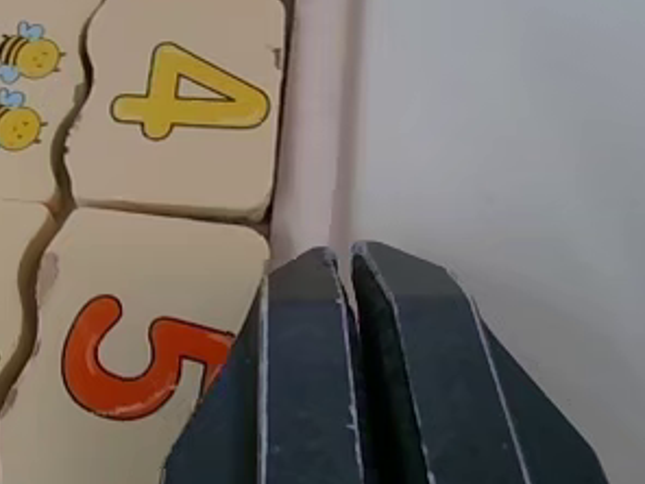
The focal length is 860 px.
Distance of pixel (x=391, y=212) from the lens?
A) 1.7 in B) 4.5 in C) 7.4 in D) 2.8 in
B)
Measure how far pixel (x=391, y=212) and pixel (x=482, y=121) are from each other.
A) 1.2 in B) 0.8 in
B)
What's the range from the camera to pixel (x=521, y=310)?
A) 2.1 in B) 4.4 in
B)
How far into the scene is pixel (x=419, y=214), counting from the camera?
A) 9.5 in B) 2.2 in C) 4.6 in
C)
Let me know the depth of pixel (x=482, y=121).
A) 4.8 in B) 2.4 in C) 1.2 in D) 0.6 in
A)
